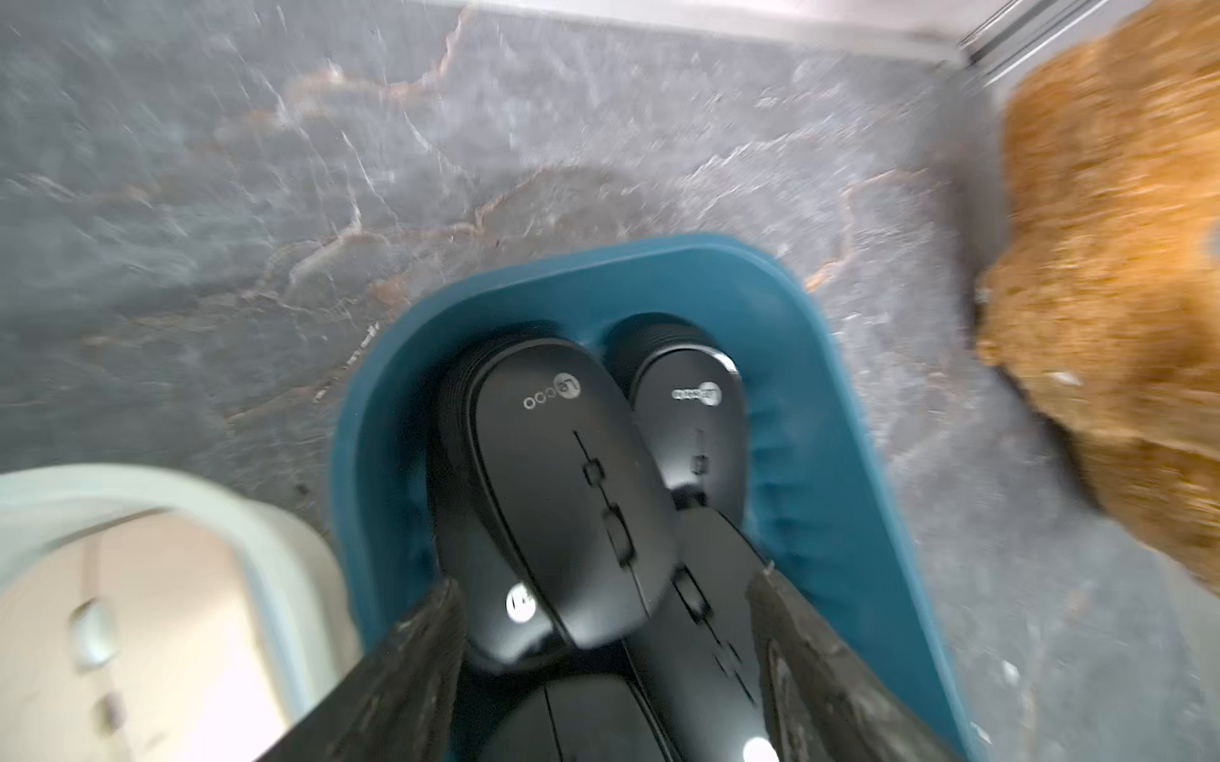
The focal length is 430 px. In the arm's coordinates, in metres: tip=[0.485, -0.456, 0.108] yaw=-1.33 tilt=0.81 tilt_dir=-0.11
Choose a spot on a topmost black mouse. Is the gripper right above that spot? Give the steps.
Topmost black mouse: at (560, 474)
Going straight down, the gripper lands at: (575, 582)
Error right in the picture ≈ -0.004 m
Error up in the picture ≈ 0.028 m
Picture right, in the arm's axes = (cos(yaw), sin(yaw)) = (cos(-1.33), sin(-1.33)) = (0.238, -0.971)
Picture up, in the arm's axes = (-sin(yaw), cos(yaw)) = (0.971, 0.238)
Move = error right * picture right + error up * picture up = -0.004 * (0.238, -0.971) + 0.028 * (0.971, 0.238) = (0.026, 0.011) m
Target = tip + move = (0.485, -0.456) + (0.026, 0.011) = (0.511, -0.445) m
Length of the move = sqrt(0.026^2 + 0.011^2) = 0.028 m
Lined up (within 0.02 m)? 0.028 >= 0.02, so no
